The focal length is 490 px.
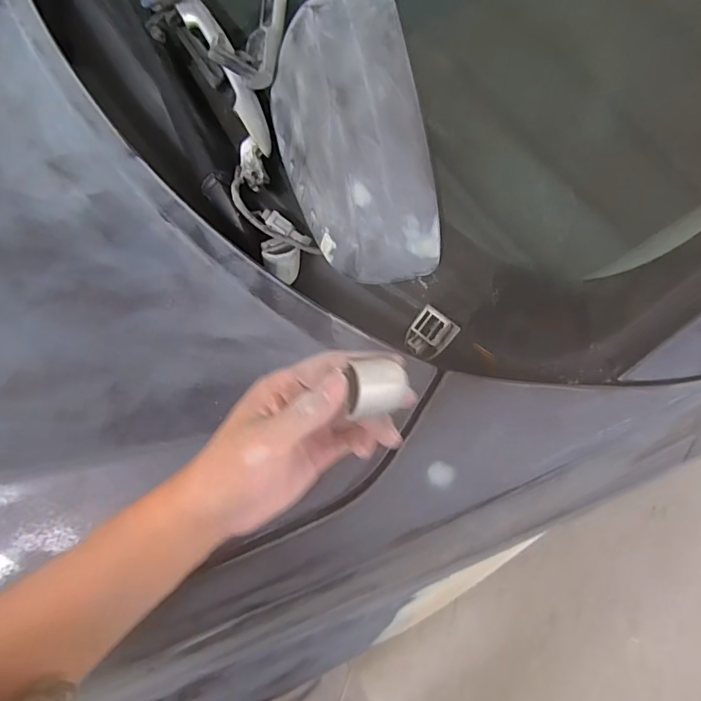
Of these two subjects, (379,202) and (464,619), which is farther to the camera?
(464,619)

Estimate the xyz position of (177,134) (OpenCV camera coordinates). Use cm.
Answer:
(-17.0, -21.3, 48.3)

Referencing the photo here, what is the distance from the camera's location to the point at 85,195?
44.7cm

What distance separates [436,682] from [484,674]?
123mm

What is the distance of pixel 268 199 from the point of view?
468 mm

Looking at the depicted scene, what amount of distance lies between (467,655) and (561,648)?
23.9 centimetres

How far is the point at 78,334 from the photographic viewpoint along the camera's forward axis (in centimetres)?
41.9

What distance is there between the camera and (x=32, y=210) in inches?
17.72

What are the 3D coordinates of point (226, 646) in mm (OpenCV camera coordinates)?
(-106, 252, 425)

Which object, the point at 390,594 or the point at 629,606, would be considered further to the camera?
the point at 629,606

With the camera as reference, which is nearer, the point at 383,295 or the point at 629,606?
the point at 383,295

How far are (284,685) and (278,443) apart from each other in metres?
0.391

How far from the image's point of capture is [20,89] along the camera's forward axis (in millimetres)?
490

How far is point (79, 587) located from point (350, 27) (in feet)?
1.488

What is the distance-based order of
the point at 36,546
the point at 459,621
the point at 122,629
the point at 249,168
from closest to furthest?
1. the point at 122,629
2. the point at 36,546
3. the point at 249,168
4. the point at 459,621

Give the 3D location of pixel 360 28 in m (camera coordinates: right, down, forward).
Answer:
(0.008, -0.265, 0.403)

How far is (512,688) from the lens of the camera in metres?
1.243

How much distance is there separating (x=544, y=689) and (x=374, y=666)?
42.3 centimetres

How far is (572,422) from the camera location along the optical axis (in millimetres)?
382

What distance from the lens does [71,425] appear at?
384 mm

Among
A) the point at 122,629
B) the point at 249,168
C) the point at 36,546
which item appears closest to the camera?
the point at 122,629

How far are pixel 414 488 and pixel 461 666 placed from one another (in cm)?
115.3

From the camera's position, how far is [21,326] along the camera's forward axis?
42.0 cm
